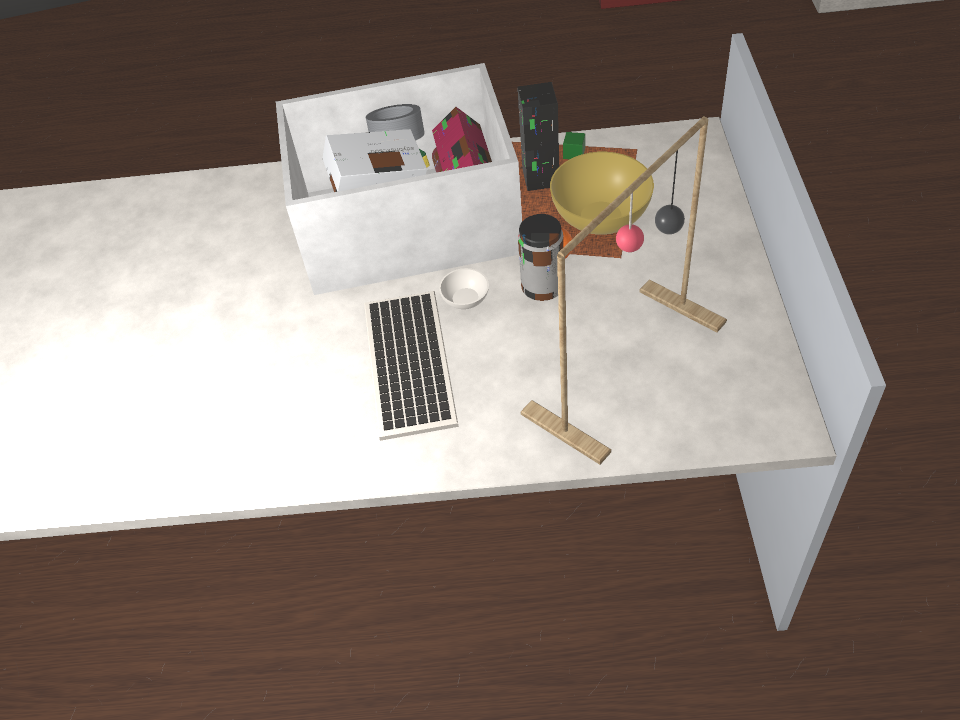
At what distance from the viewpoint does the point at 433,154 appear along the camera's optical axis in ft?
6.261

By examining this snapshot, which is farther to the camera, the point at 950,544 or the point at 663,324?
the point at 950,544

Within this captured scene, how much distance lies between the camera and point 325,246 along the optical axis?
170.0cm

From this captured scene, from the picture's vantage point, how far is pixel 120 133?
3223 mm

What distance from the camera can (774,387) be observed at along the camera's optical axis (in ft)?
5.148

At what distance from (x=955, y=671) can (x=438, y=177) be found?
138.8 cm

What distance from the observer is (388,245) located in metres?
1.727

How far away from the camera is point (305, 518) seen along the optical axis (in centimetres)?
222.9

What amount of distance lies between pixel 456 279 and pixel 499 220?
0.434 feet

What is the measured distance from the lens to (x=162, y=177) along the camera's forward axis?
2.040 meters

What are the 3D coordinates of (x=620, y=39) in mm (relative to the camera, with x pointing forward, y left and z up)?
(3327, -486, 1109)

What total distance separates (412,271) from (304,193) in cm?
28.6

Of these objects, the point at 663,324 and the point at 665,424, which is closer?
the point at 665,424

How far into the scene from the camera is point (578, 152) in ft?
6.388

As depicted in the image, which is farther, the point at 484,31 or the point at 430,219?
the point at 484,31

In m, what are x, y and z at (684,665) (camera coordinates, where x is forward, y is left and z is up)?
(1.942, -0.413, -0.617)

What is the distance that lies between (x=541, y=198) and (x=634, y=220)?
0.220m

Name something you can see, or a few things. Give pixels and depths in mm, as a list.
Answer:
- ball (630, 238): 1355 mm
- jar (539, 256): 1635 mm
